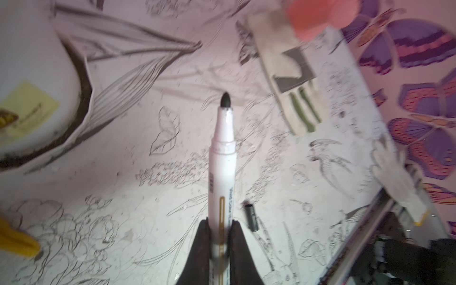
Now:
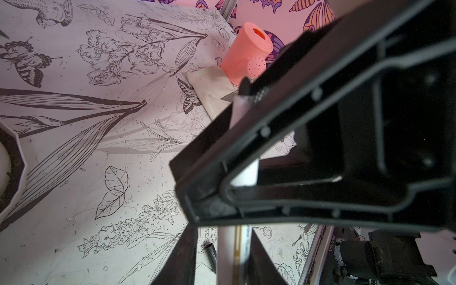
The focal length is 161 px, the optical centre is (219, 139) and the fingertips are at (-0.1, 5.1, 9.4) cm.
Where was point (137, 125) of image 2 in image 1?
[191, 69]
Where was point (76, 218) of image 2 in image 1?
[134, 150]
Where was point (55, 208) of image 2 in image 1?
[117, 136]
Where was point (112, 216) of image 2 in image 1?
[164, 155]
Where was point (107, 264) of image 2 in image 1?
[159, 197]
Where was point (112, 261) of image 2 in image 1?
[163, 195]
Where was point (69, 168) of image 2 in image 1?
[128, 101]
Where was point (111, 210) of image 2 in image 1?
[164, 150]
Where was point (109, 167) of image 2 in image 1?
[163, 107]
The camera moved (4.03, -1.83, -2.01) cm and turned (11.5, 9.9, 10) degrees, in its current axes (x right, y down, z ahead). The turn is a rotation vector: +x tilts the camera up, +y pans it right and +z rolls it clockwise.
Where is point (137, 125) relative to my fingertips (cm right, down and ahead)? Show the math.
In image 1: (191, 69)
Lens distortion: small
With the camera's turn undone = (191, 69) rotated by (-11.5, -9.9, -10) degrees = (155, 110)
Parallax in x = 155 - 137 = 18 px
Pixels from centre = 155 - 219 = -64 px
Depth = (focal length * move right - pixels from centre * move ahead) / parallax = (161 * 4.03 - (-64) * (-2.01)) / 18 = (648.83 - 128.64) / 18 = 520.19 / 18 = 28.9 cm
Right of the camera ~ -14.6 cm
Down from the camera ~ -2.3 cm
Offset = (right, down, depth) - fingertips = (-14.6, -2.3, 28.9) - (-0.1, 5.1, 9.4) = (-14.5, -7.4, 19.5) cm
Between the fingers? no
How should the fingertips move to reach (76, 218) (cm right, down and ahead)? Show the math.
In image 1: (134, 150)
Lens distortion: small
With the camera's turn undone = (134, 150) rotated by (-11.5, -9.9, -10) degrees = (96, 207)
Parallax in x = 96 - 76 = 20 px
Pixels from centre = 96 - 219 = -123 px
Depth = (focal length * move right - pixels from centre * move ahead) / parallax = (161 * 4.03 - (-123) * (-2.01)) / 20 = (648.83 - 247.23) / 20 = 401.6 / 20 = 20.1 cm
Right of the camera ~ -17.8 cm
Down from the camera ~ 9.4 cm
Offset = (right, down, depth) - fingertips = (-17.8, 9.4, 20.1) - (-0.1, 5.1, 9.4) = (-17.7, 4.3, 10.7) cm
Between the fingers? no
